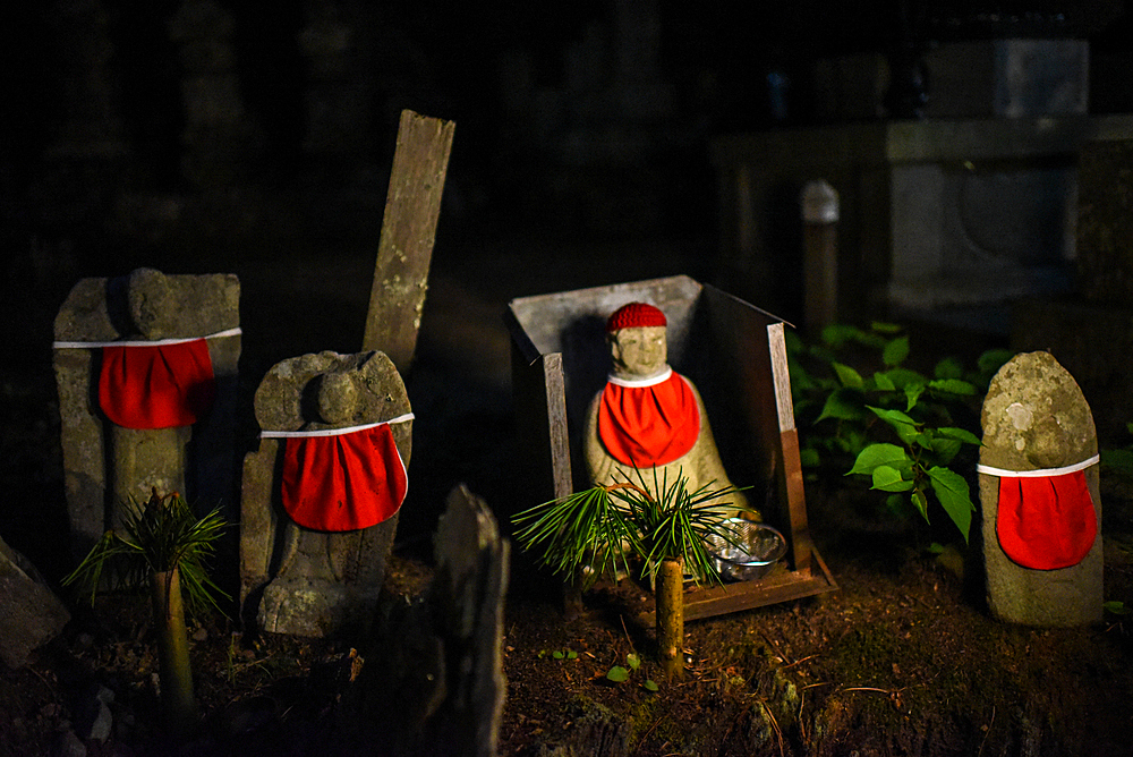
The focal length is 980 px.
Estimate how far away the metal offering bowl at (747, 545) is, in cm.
305.7
